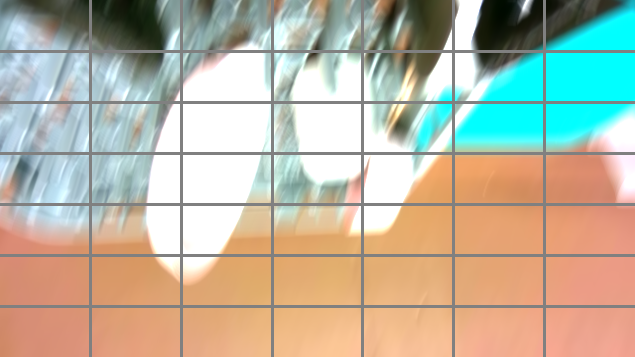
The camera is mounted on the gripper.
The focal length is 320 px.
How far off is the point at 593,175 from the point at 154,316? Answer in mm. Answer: roughly 886 millimeters
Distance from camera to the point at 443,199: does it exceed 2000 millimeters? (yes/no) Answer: No
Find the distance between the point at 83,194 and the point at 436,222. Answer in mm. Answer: Close to 602 millimeters.
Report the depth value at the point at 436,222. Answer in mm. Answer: Close to 645 millimeters.
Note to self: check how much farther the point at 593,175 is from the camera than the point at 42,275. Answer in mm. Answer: 163 millimeters farther.
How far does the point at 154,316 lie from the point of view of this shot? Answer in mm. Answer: Depth: 505 millimeters.
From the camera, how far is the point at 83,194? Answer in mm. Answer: Close to 451 millimeters.
